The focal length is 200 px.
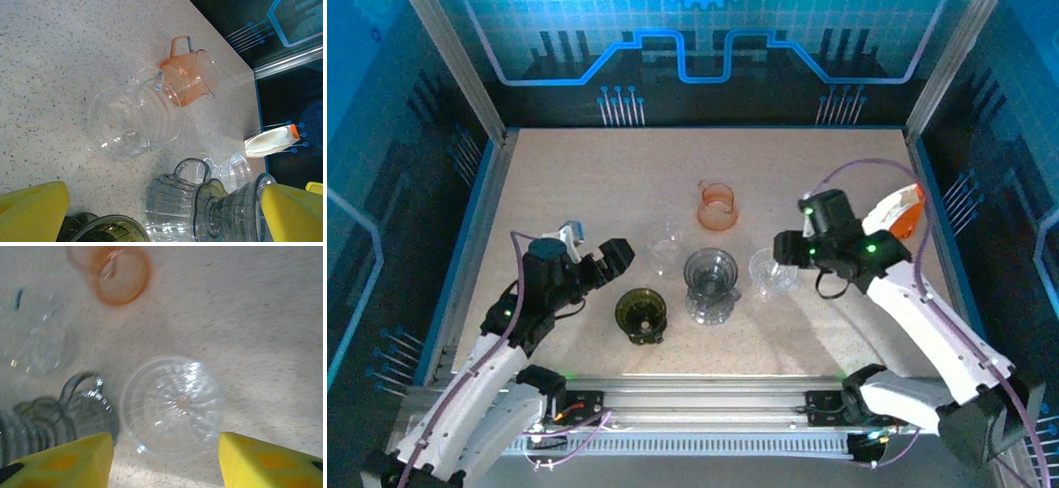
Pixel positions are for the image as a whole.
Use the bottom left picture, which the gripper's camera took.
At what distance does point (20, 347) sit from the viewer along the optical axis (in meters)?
0.359

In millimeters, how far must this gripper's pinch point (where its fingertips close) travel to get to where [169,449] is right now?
193

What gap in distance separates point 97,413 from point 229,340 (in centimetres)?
20.4

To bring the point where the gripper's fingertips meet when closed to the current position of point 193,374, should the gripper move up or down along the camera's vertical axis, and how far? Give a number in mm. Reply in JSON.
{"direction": "up", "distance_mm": 27}

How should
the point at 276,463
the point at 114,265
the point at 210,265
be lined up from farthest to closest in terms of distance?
the point at 114,265 > the point at 210,265 > the point at 276,463

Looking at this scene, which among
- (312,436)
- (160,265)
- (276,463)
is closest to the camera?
(276,463)

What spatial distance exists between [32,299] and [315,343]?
463 millimetres

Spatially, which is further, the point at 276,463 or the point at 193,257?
the point at 193,257

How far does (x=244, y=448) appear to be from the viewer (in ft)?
0.237

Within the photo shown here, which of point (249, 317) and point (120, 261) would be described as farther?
point (120, 261)

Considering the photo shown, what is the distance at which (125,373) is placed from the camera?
0.989 feet

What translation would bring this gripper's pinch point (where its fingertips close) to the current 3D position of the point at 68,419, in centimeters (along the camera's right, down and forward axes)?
(-10.1, 1.9, 11.6)

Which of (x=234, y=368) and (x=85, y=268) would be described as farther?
(x=85, y=268)

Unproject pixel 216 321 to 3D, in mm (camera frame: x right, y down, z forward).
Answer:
(77, -67, 278)

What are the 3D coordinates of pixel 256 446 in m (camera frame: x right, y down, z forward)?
(0.035, 0.029, 0.073)

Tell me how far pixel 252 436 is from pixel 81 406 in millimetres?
220

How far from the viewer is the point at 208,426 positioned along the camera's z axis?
0.860 ft

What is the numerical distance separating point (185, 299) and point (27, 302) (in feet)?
0.982

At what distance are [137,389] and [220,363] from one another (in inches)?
4.85

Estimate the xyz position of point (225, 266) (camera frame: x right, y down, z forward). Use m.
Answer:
(0.093, -0.149, 0.285)

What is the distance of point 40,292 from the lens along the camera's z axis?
1.198 ft

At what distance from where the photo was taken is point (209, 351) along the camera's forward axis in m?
0.275

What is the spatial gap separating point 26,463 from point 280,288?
31.7cm

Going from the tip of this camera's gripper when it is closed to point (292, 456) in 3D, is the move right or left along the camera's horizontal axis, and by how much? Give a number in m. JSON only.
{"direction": "right", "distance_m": 0.043}

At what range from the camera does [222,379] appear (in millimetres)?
266

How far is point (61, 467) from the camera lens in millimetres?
68

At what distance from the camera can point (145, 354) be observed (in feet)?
0.978
